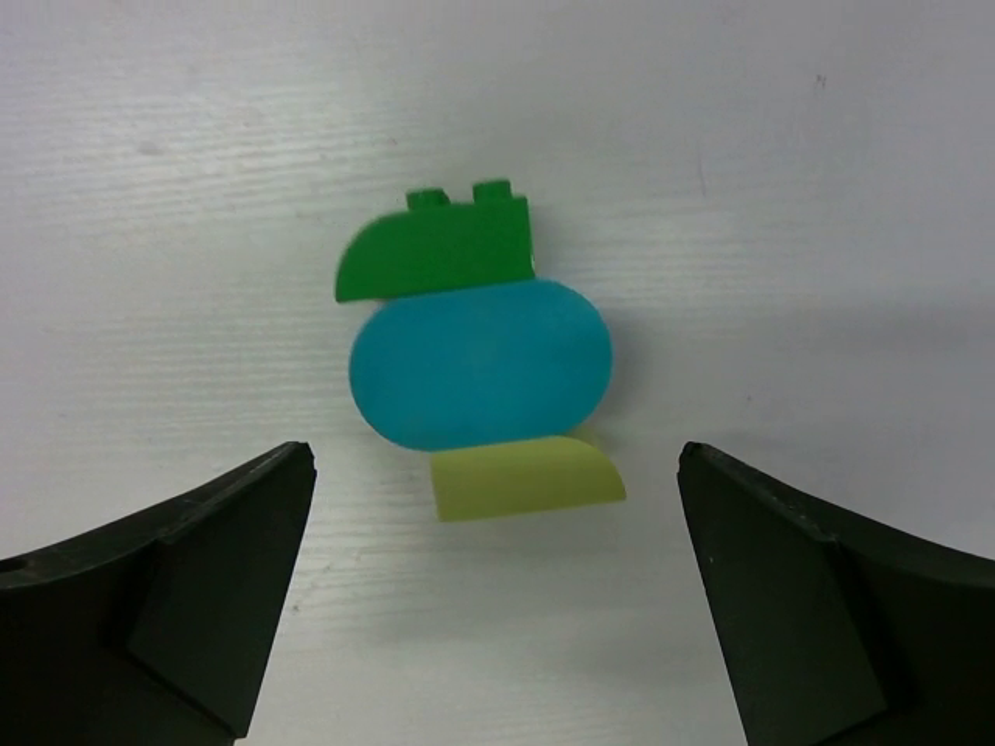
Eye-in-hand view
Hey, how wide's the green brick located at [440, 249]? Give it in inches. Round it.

1

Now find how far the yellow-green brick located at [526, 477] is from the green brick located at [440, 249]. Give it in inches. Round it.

2

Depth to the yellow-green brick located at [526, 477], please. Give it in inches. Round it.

6

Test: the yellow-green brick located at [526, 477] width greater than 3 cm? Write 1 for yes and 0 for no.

0

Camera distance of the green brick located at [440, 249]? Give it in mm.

140

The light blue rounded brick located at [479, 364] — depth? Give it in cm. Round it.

14

